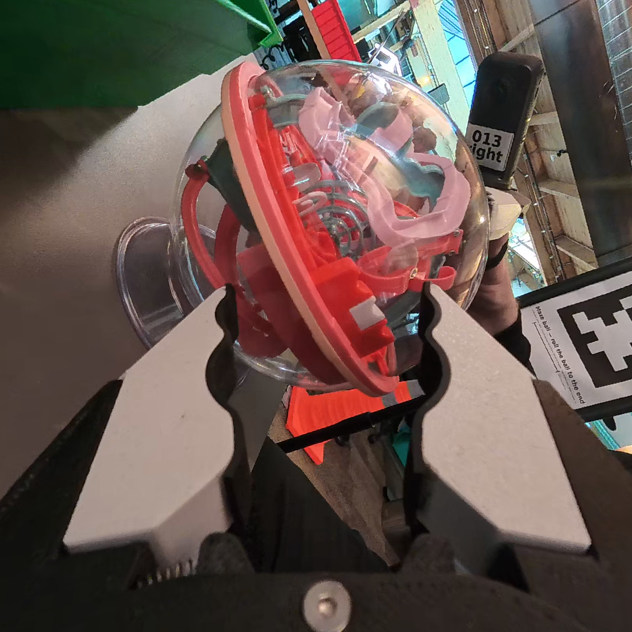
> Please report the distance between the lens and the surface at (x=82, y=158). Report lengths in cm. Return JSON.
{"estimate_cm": 20.8}
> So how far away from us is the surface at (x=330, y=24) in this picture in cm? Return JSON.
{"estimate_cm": 160.2}
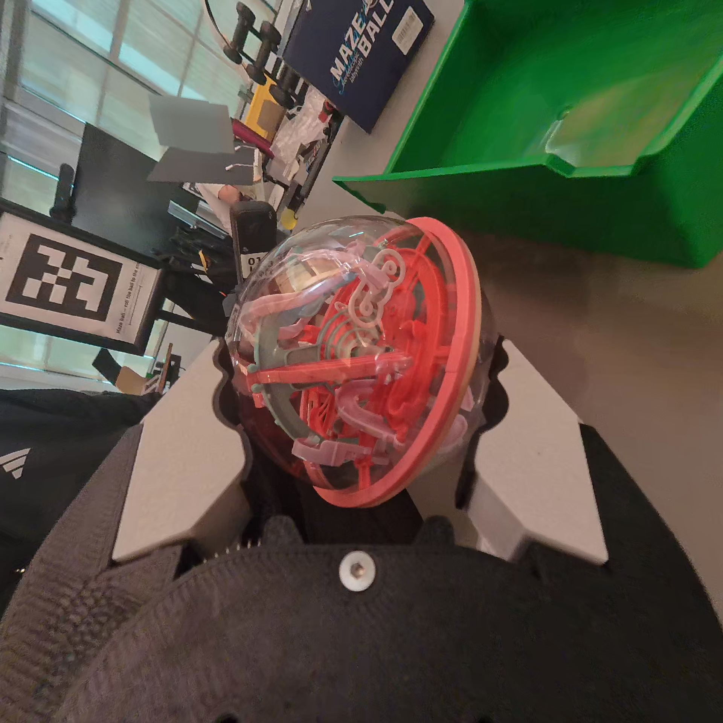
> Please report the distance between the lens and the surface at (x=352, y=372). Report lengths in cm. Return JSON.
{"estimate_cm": 12.0}
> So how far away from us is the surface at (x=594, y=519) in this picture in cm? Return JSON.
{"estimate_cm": 6.1}
